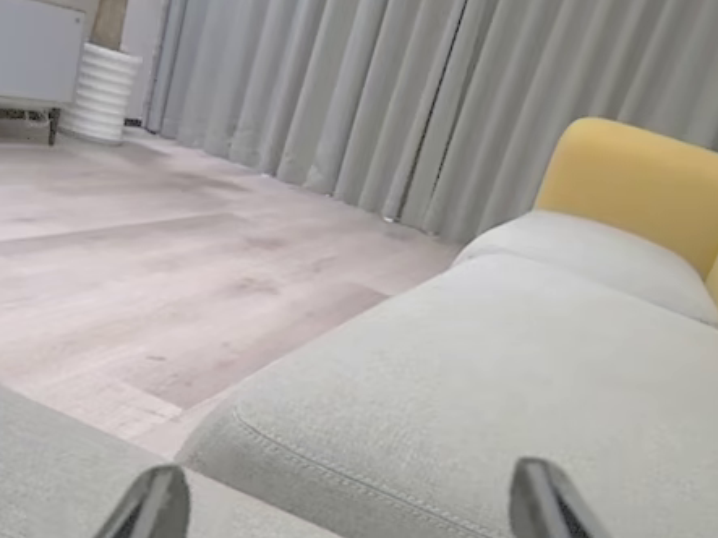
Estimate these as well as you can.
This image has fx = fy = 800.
1. Camera-to-surface at (399, 367) range (metres)? Answer in JSON.
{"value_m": 0.69}
2. Camera-to-surface at (483, 180) range (metres)? Answer in JSON.
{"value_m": 3.69}
3. Camera-to-surface at (180, 227) range (metres)? Answer in JSON.
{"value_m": 2.45}
4. Camera-to-surface at (161, 68) range (metres)? Answer in JSON.
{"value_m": 4.06}
5. Camera-to-surface at (255, 36) range (metres)? Answer in JSON.
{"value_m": 3.92}
6. Camera-to-surface at (418, 242) range (metres)? Answer in JSON.
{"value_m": 3.42}
7. How far is the surface at (396, 107) from where the picture was taken (metres)? Answer in JSON.
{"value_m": 3.76}
